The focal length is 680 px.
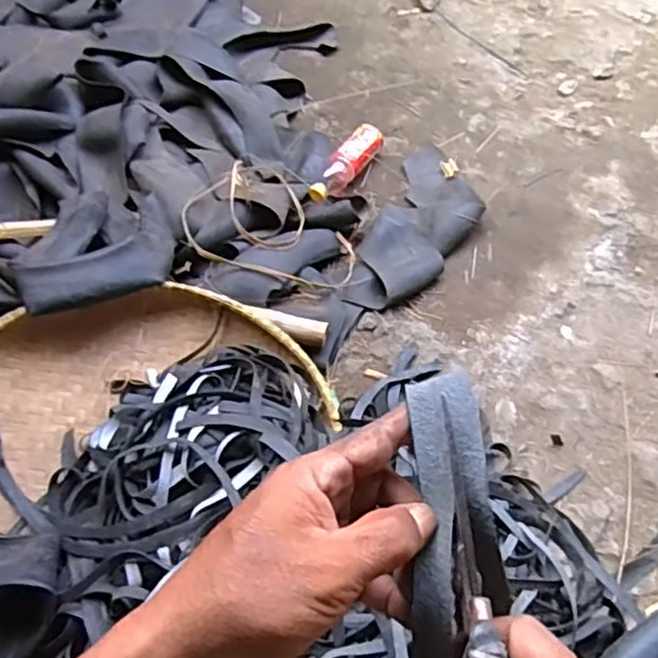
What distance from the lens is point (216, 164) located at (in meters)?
1.191

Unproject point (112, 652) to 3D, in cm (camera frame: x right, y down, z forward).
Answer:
(-8.5, 12.8, 27.8)

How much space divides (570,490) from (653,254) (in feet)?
1.399

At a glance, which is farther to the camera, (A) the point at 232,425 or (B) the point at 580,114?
(B) the point at 580,114

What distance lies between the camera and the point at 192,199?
3.680ft

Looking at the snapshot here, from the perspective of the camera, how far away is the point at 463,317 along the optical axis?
104.6 centimetres

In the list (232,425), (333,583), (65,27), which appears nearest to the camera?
(333,583)

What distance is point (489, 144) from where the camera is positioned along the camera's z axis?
1.226m

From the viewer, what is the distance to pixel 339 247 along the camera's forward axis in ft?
3.710

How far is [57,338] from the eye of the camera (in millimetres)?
946

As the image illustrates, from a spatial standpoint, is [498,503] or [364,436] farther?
[498,503]

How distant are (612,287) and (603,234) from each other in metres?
0.107

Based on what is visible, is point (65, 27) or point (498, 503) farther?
point (65, 27)

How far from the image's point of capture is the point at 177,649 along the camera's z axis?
275 mm

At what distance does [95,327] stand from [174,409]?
0.660ft

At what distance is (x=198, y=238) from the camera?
108.2cm

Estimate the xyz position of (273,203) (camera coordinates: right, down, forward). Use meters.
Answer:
(-0.088, -0.205, 1.121)

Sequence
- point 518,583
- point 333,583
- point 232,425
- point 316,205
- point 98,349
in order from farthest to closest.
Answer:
point 316,205 → point 98,349 → point 232,425 → point 518,583 → point 333,583

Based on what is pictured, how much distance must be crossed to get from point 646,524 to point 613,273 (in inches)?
15.66

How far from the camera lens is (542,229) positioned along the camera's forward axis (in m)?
1.110

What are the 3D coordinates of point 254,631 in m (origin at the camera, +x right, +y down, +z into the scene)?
(-0.029, 0.120, 0.273)

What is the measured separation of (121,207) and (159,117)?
212mm

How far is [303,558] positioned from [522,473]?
654 mm
